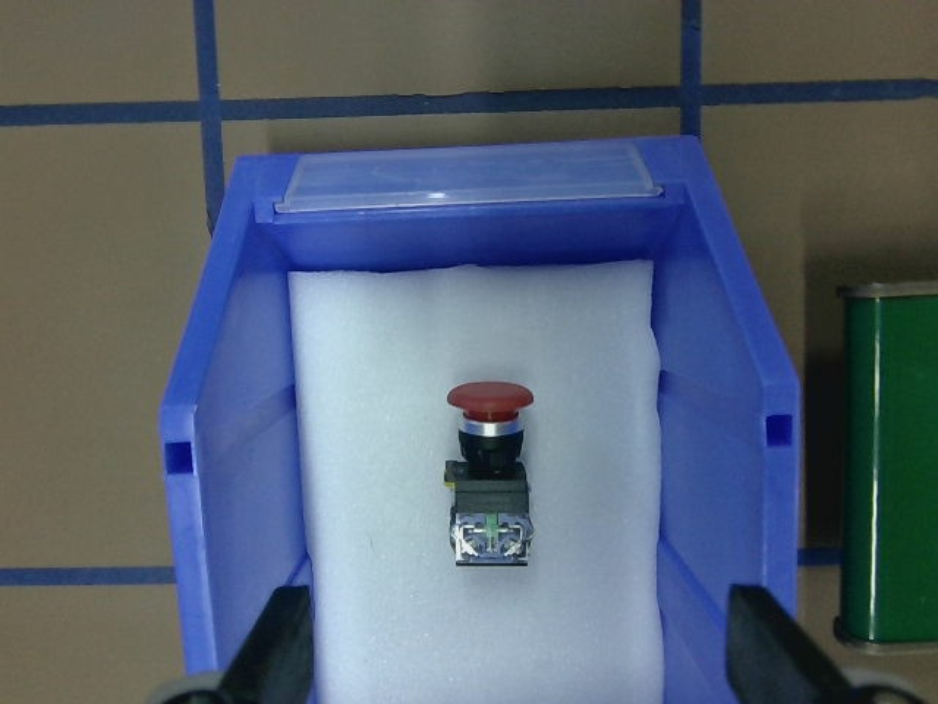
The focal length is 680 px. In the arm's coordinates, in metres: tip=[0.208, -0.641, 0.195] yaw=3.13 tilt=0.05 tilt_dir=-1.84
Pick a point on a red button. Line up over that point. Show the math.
Red button: pixel (487, 402)
Going straight down, the gripper lands at: (500, 465)
Offset right in the image ≈ -0.005 m
Offset up in the image ≈ 0.029 m
Image right, in the arm's axes = (cos(yaw), sin(yaw)) = (cos(3.13), sin(3.13)) = (-1.000, 0.012)
Image up, in the arm's axes = (-sin(yaw), cos(yaw)) = (-0.012, -1.000)
Move = offset right * image right + offset up * image up = -0.005 * (-1.000, 0.012) + 0.029 * (-0.012, -1.000) = (0.005, -0.029) m
Goal = tip + move = (0.208, -0.641) + (0.005, -0.029) = (0.213, -0.670) m
Distance to move = sqrt(0.005^2 + (-0.029)^2) = 0.029 m
Lined up already (within 0.02 m)? 0.029 >= 0.02, so no
